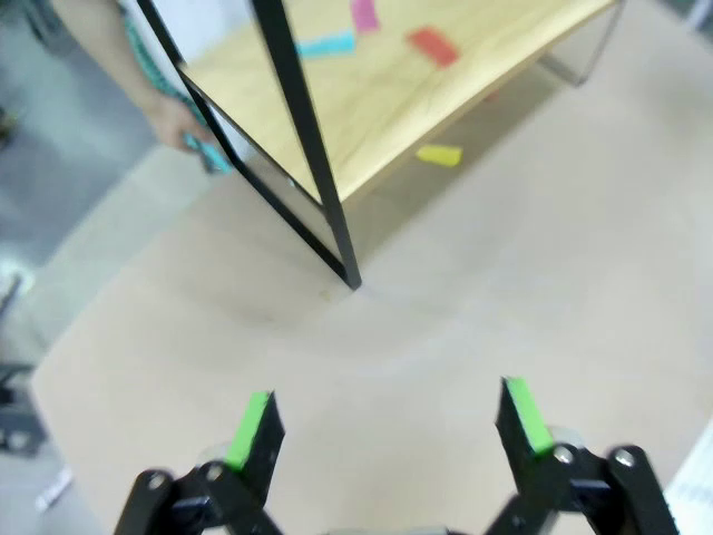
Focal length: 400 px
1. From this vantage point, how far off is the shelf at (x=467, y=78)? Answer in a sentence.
Seen from the camera, the shelf at (x=467, y=78) lies at a depth of 254 mm.
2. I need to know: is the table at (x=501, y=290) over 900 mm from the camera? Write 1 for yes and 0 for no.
0
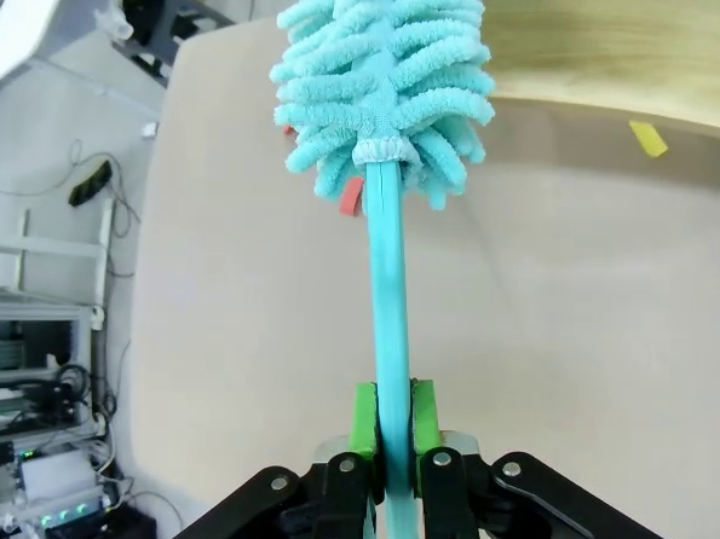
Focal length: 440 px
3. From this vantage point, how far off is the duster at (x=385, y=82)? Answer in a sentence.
Seen from the camera, the duster at (x=385, y=82) lies at a depth of 120 mm.
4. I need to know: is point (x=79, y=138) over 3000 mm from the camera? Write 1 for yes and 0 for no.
0
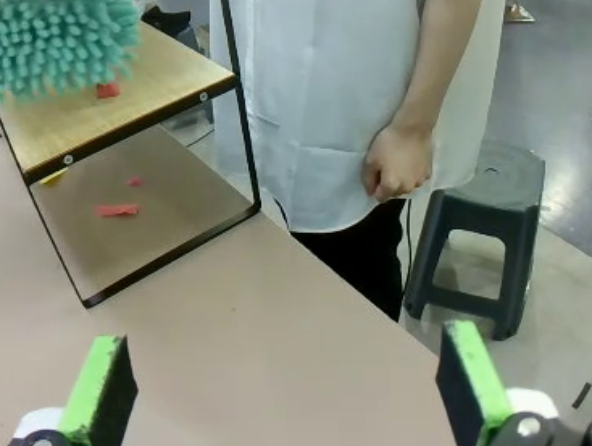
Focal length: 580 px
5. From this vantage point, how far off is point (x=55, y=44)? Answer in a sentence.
Seen from the camera, point (x=55, y=44) lies at a depth of 427 mm.
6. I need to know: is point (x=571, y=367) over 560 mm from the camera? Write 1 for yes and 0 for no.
1
